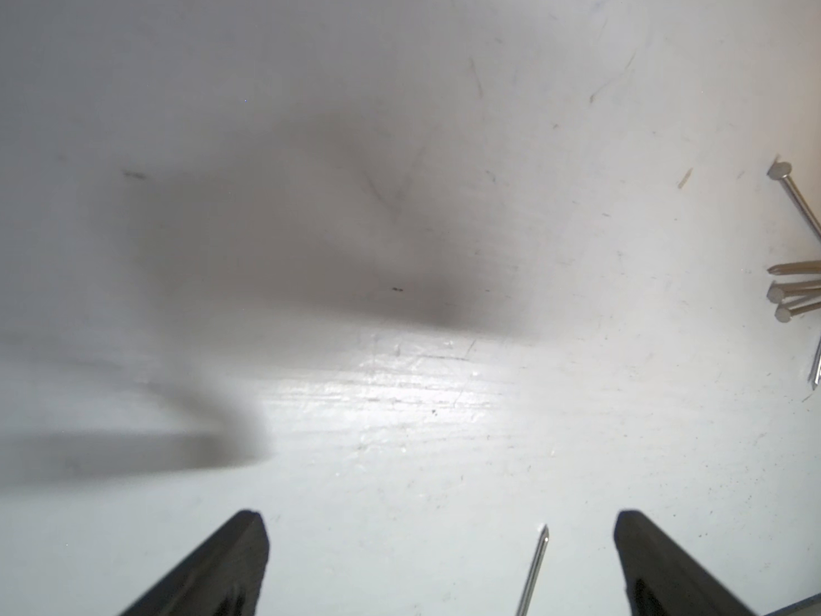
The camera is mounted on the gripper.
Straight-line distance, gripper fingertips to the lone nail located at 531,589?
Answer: 0.124 metres.
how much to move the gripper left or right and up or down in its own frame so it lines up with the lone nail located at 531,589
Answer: Right by 0.043 metres, then down by 0.107 metres.
